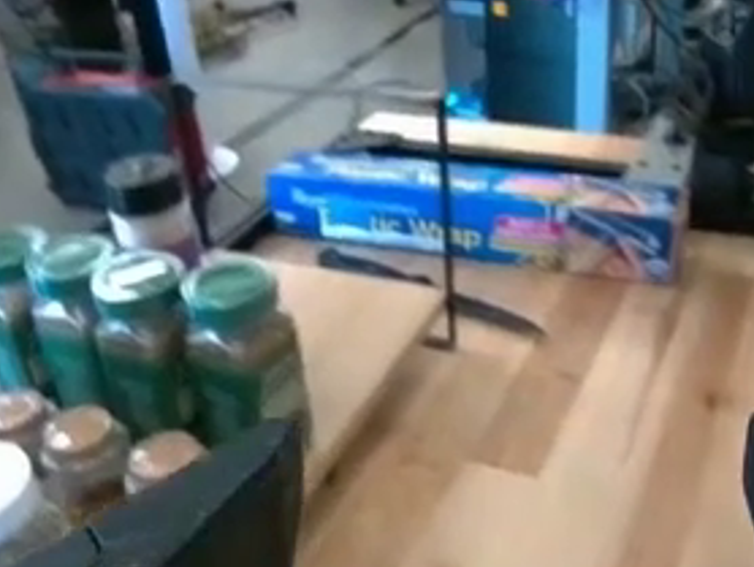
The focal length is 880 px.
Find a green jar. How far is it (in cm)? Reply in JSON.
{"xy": [63, 261], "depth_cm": 44.0}
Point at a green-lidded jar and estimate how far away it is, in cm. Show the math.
Position in the image: (245, 348)
Endpoints: (187, 360), (300, 343)
Size in the image = sqrt((300 - 187)**2 + (360 - 343)**2) = 114 px
Real size ~ 5.4 cm
Depth = focal length * real size / size in the image = 880 * 5.4 / 114 = 41.7 cm
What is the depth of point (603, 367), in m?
0.59
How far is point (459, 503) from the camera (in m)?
0.49
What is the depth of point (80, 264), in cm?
43.8
